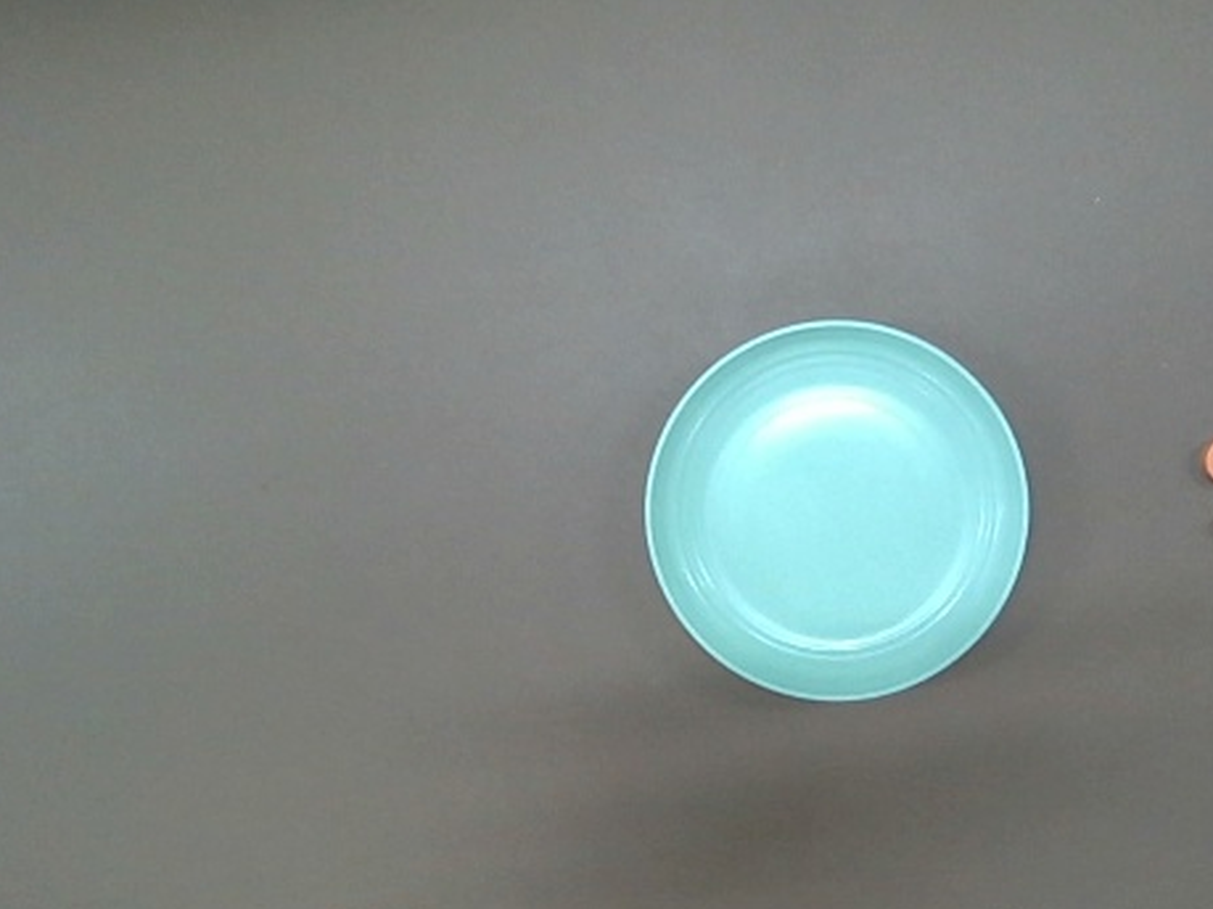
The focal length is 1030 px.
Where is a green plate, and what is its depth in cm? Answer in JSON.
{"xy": [836, 511], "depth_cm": 54.6}
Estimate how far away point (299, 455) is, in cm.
56.4
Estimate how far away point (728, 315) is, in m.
0.544
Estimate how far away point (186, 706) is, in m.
0.585
